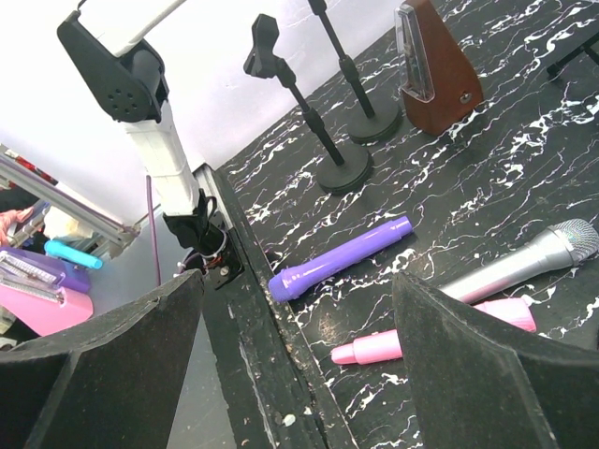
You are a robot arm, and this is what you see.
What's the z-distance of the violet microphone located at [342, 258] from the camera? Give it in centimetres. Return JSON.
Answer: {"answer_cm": 54.3}
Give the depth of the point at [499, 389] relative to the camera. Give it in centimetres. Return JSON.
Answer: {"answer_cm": 7.0}
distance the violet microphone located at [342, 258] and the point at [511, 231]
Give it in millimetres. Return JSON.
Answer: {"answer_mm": 226}
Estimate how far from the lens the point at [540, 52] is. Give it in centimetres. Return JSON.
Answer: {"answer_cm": 60.4}
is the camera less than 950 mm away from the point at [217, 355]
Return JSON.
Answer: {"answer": true}
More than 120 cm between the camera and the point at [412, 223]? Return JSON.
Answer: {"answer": false}
